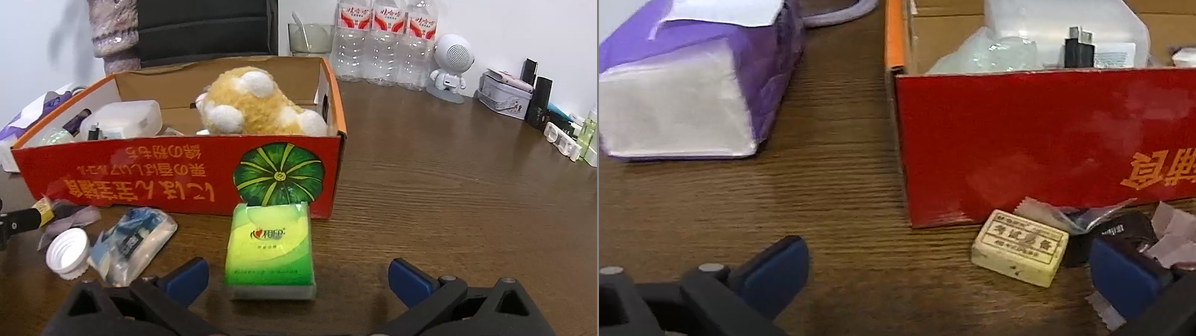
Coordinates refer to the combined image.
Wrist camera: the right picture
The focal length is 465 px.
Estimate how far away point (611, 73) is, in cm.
18.6
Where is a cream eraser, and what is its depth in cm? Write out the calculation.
Location: (1021, 247)
Edge pixels: (977, 235), (1061, 262)
Apparent size = sqrt((1061 - 977)^2 + (262 - 235)^2) = 88 px
Physical size ≈ 3.3 cm
Distance from the camera = focal length * physical size / apparent size = 465 * 3.3 / 88 = 17.4 cm
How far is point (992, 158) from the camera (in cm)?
16.4
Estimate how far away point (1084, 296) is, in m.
0.157
